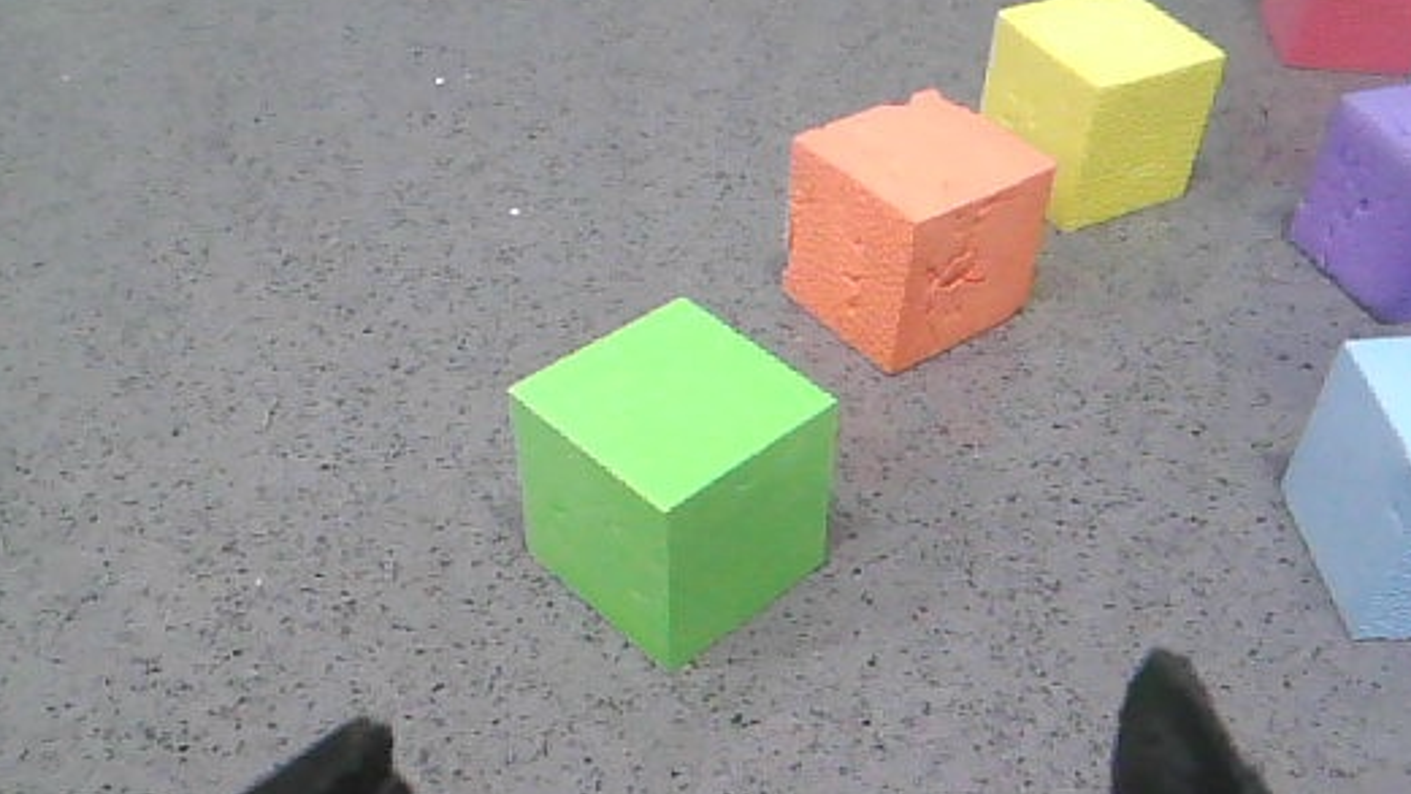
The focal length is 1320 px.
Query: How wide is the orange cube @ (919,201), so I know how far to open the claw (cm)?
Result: 8.2 cm
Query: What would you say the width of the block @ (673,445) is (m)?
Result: 0.089 m
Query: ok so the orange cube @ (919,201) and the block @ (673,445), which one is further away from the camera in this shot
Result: The orange cube
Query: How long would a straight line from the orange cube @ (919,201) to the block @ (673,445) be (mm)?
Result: 133 mm
